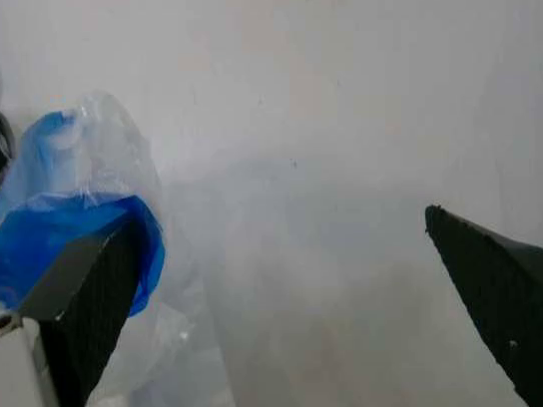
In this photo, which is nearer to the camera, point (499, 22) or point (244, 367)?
point (499, 22)

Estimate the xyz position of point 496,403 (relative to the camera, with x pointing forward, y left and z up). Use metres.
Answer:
(0.288, -0.196, -0.131)

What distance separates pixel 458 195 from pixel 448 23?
98 mm

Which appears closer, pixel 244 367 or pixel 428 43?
pixel 428 43

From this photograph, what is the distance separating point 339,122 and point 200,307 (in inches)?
6.76

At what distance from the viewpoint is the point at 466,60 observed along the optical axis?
247mm

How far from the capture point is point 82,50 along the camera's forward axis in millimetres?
262

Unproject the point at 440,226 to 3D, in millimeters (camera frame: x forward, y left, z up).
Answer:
(112, -57, -6)

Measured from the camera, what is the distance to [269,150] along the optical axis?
10.47 inches

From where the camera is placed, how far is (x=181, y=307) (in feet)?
0.962

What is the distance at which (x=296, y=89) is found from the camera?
25.7 cm

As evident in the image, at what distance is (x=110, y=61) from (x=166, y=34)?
51 millimetres

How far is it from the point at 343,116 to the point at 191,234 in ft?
0.486

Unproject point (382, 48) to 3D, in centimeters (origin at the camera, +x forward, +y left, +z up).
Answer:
(24.9, -8.4, 8.8)

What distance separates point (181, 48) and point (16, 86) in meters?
0.152

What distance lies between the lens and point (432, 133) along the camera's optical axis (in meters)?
0.256

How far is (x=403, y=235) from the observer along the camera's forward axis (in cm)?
27.0

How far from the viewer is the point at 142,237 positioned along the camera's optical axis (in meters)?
0.114

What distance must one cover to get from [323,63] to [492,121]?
0.132 metres

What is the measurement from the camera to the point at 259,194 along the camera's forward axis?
27.2 centimetres
